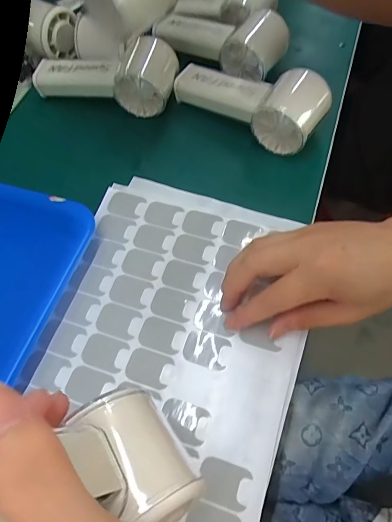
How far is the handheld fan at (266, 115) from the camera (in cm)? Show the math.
Edge pixels: (187, 66), (311, 133)
True span ≈ 14.0 cm
Apparent span = √((311 - 187)² + (133 - 66)²) = 141 px
Focal length ≈ 380 px
Depth = focal length · true span / apparent span = 380 · 14.0 / 141 = 37.7 cm
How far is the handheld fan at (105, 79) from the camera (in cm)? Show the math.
Edge pixels: (42, 60), (173, 87)
True span ≈ 14.2 cm
Apparent span = √((173 - 42)² + (87 - 60)²) = 134 px
Depth = focal length · true span / apparent span = 380 · 14.2 / 134 = 40.3 cm
